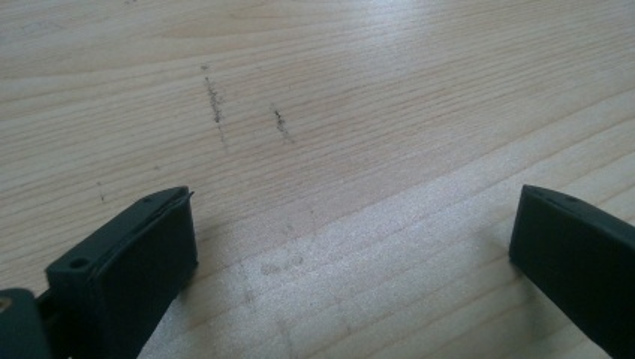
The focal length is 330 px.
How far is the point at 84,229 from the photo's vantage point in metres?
0.101

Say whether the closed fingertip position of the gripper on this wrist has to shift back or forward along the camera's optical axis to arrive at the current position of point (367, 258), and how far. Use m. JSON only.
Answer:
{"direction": "back", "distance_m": 0.017}

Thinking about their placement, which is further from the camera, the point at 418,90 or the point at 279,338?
the point at 418,90

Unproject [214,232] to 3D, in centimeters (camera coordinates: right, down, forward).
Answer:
(-3.2, 1.6, 10.0)

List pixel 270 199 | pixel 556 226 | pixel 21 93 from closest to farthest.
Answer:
1. pixel 556 226
2. pixel 270 199
3. pixel 21 93

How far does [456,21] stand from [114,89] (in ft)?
0.473

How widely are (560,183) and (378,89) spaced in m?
0.070

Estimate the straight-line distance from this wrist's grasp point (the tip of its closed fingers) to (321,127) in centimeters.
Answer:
2.7

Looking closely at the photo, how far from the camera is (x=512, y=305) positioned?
90mm

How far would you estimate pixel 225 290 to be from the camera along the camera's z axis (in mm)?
92

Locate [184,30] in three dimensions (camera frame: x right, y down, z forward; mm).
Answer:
(-58, -64, 140)

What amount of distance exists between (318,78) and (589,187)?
3.96 inches

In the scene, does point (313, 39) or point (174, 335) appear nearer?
point (174, 335)

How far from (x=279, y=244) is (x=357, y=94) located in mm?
63

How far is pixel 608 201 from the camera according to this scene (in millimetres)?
103

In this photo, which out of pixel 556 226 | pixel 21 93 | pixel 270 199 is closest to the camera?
pixel 556 226

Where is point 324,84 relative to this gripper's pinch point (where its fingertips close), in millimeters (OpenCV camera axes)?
(-7, -44, 12)

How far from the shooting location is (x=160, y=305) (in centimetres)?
7.1

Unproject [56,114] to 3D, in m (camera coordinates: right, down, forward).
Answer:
(-0.098, -0.024, 0.120)

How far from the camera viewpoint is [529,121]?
117mm

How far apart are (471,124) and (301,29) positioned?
0.080 m

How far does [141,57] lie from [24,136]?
51 mm

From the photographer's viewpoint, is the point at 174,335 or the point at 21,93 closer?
the point at 174,335

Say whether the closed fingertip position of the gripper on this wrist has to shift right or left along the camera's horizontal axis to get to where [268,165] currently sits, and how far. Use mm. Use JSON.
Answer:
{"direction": "left", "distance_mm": 26}

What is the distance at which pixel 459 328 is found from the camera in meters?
0.088

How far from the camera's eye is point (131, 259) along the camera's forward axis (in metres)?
0.061

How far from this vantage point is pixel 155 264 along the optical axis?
0.225 feet
